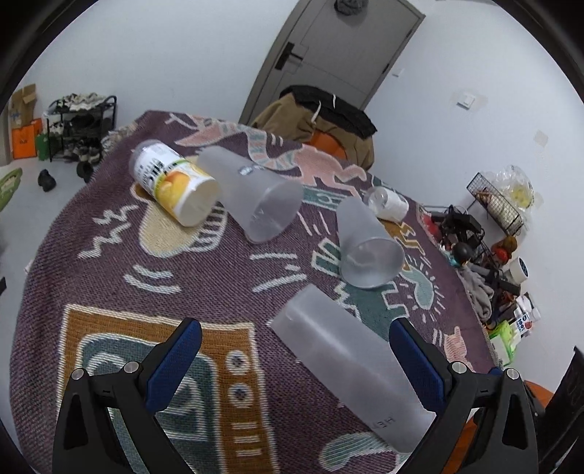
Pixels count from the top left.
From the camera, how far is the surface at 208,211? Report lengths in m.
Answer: 0.254
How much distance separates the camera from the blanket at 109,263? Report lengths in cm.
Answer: 16.5
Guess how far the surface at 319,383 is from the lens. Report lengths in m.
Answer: 0.186
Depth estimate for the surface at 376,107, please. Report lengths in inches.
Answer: 54.3
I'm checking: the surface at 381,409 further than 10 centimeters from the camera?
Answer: yes
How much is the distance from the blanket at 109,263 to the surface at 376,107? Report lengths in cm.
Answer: 184.8
